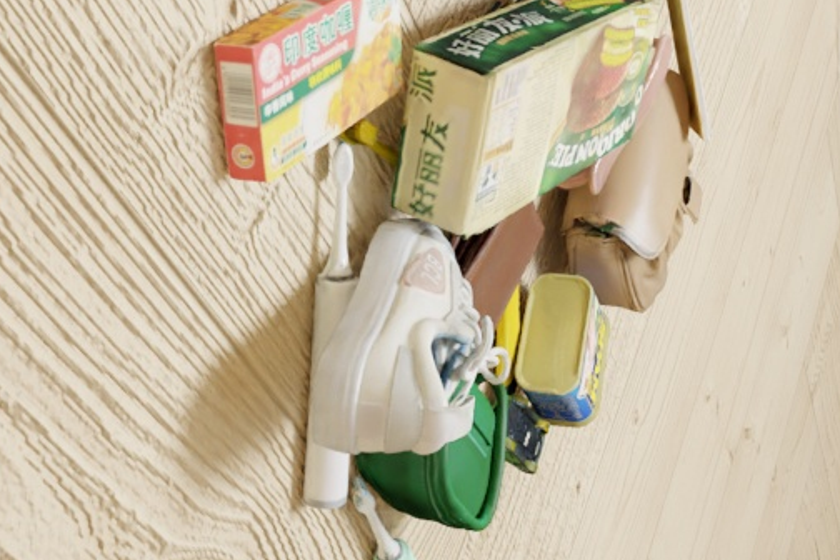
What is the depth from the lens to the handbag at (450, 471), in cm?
102.1
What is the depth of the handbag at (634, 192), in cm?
127.5
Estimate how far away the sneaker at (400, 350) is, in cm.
90.1
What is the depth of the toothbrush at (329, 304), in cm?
90.6
